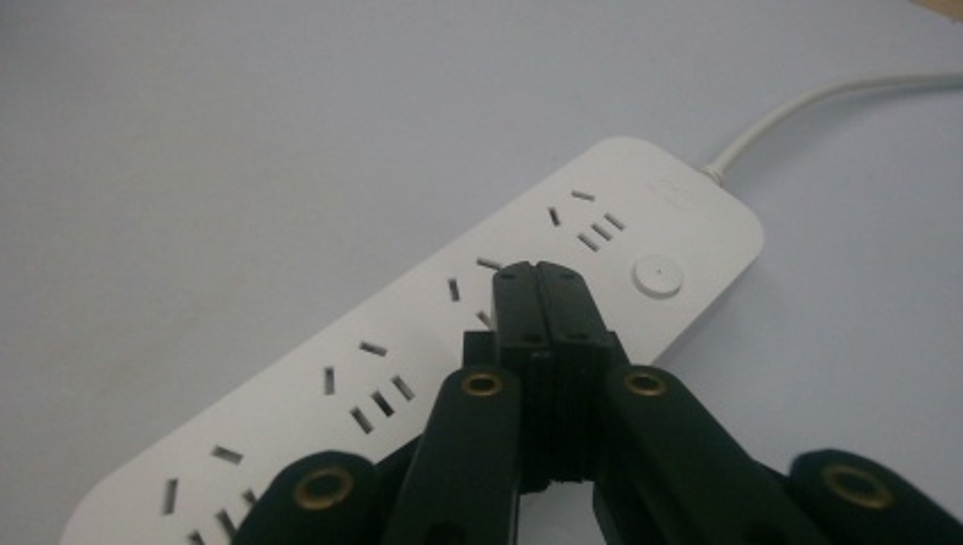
Question: What is the camera-frame offset (left/right, up/down, forward/back) of the round white button near (657, 273) relative to the power strip near (627, 219)?
Answer: Right 0.005 meters, down 0.018 meters, back 0.013 meters

Question: With fingers that open to 0.028 meters, is the round white button too wide for the gripper to close around it?
Answer: No

